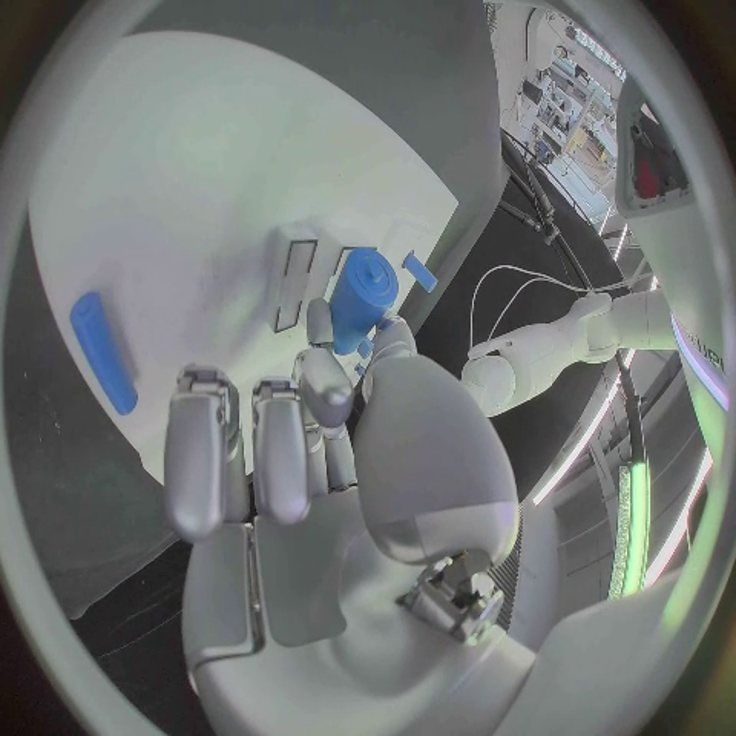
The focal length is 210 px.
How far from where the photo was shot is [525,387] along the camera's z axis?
29.8cm

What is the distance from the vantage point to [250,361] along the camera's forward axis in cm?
14.6

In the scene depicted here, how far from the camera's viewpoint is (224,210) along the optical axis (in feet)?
0.226

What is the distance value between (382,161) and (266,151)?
3.35 inches

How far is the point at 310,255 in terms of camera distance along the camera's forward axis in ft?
0.367

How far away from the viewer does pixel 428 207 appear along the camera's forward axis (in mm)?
201

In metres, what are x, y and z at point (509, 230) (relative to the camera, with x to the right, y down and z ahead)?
(0.495, -0.363, 0.523)

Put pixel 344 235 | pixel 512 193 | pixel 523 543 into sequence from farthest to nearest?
pixel 523 543
pixel 512 193
pixel 344 235

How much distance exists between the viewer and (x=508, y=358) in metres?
0.311

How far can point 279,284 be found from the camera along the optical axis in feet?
0.362

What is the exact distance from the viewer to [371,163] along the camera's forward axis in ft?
0.363

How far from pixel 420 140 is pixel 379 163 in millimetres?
49

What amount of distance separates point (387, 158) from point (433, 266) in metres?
0.272

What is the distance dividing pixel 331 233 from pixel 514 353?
0.348 m

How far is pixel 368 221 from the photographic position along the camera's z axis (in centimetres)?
14.8

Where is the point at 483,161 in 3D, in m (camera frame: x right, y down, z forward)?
(0.189, -0.254, 0.224)

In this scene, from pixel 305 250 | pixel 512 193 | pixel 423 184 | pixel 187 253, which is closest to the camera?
pixel 187 253

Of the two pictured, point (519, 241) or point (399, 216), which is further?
point (519, 241)

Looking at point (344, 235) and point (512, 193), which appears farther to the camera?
point (512, 193)

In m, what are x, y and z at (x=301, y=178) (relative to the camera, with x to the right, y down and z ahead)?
(-0.031, -0.078, 0.087)

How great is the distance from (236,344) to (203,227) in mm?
70

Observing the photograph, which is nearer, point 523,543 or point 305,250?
point 305,250

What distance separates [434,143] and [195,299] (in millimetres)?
205
